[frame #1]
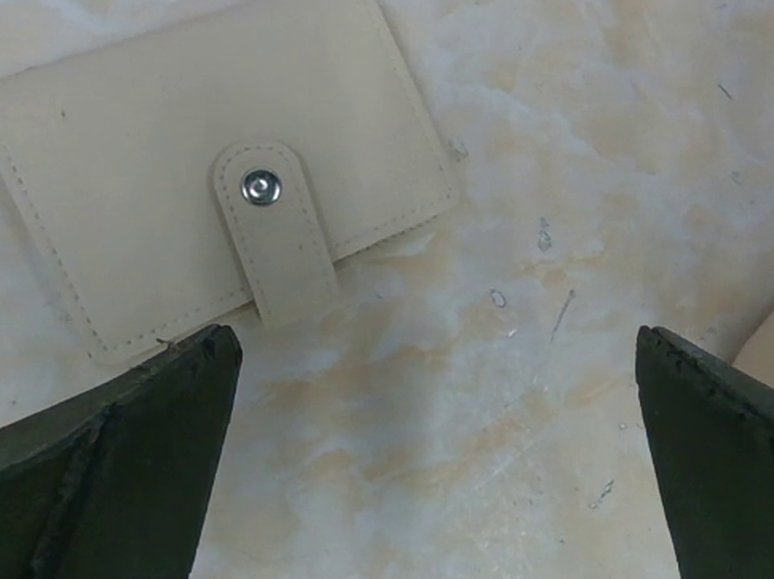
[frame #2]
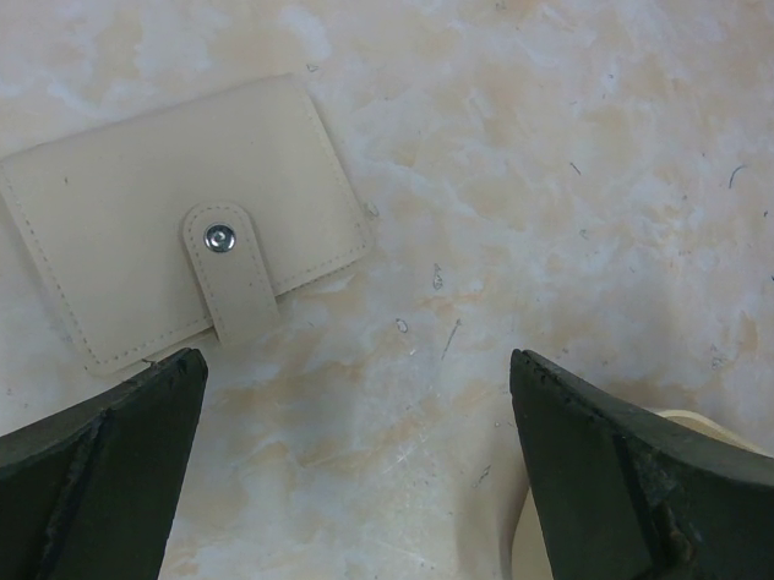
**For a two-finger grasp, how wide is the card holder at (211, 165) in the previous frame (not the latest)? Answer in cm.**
Around 10.4 cm

